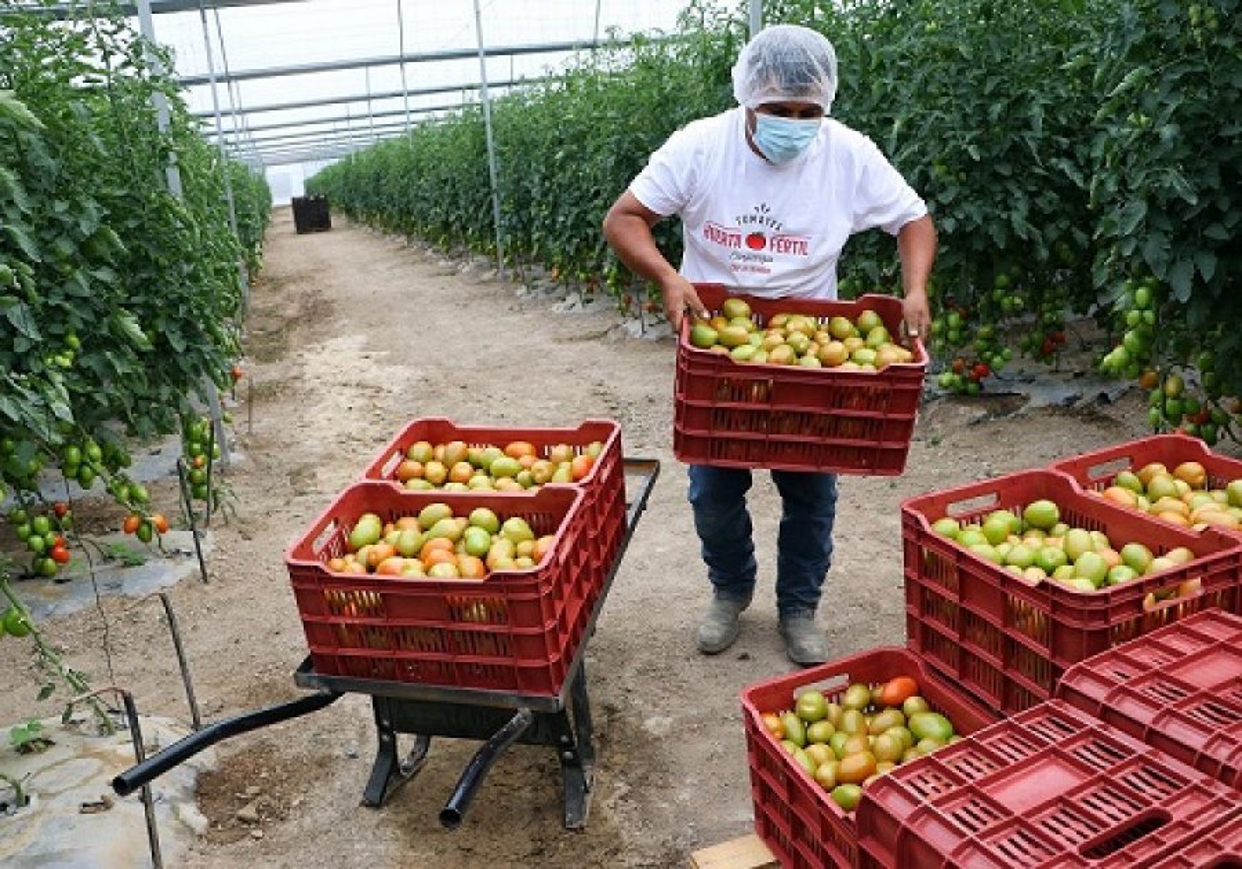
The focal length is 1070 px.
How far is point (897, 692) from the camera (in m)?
2.530
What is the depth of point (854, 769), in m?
2.256
